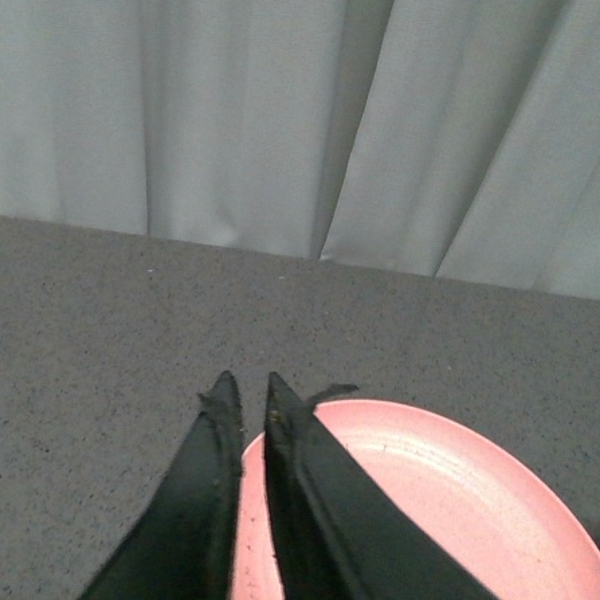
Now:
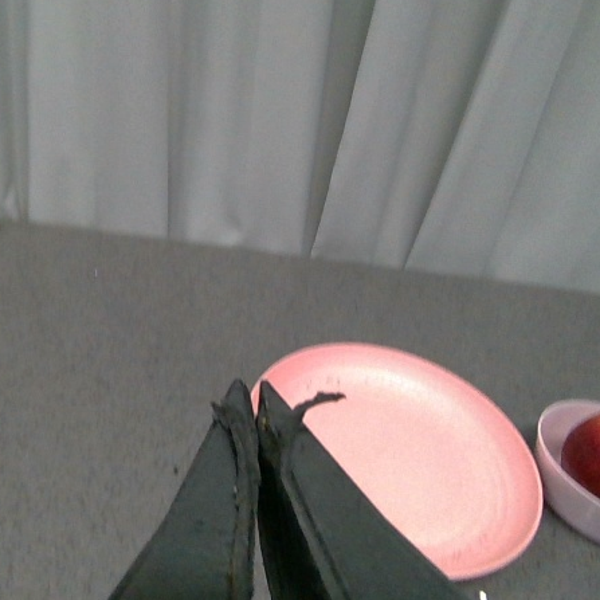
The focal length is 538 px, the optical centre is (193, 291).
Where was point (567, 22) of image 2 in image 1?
out of view
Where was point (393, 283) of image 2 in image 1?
[421, 298]
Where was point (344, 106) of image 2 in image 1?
[365, 74]
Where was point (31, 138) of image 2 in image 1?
out of view
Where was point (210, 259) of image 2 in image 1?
[195, 264]
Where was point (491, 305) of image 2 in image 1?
[545, 329]
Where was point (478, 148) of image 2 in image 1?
[541, 130]
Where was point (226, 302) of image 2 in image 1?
[210, 325]
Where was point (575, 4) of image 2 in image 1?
out of view
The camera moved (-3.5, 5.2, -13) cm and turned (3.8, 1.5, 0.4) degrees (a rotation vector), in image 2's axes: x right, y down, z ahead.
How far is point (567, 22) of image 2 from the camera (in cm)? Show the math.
In image 1: out of view, so can't triangulate
Depth by eye: about 53.3 cm
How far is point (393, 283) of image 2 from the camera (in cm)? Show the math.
In image 1: (421, 298)
Lens distortion: small
Corrected for the turn = (421, 298) rotated by (-3.8, -1.5, -0.4) degrees = (405, 332)
Parallax in y = 332 - 283 = 49 px
Pixels from centre = 332 - 291 = 41 px
Depth = (focal length * move down - pixels from centre * move ahead) / parallax = (538 * 5.2 - 41 * (-13)) / 49 = (2797.6 - (-533)) / 49 = 3330.6 / 49 = 68.0 cm
